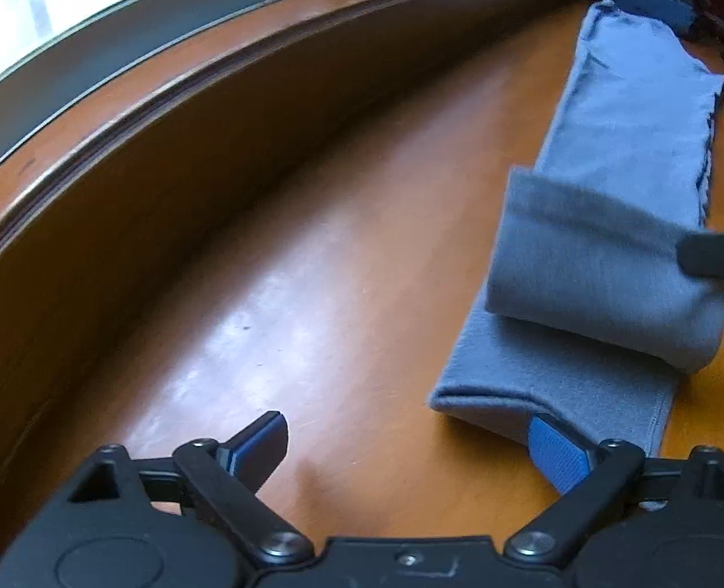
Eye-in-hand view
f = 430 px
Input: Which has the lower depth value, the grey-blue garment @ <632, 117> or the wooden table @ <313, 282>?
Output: The wooden table, I think.
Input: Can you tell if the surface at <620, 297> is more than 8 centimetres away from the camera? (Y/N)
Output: Y
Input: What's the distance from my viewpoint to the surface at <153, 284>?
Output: Approximately 24.5 centimetres.
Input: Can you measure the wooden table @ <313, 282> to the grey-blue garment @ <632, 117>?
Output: Somewhere around 35.9 centimetres.
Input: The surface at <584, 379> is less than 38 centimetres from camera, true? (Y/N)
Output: Y
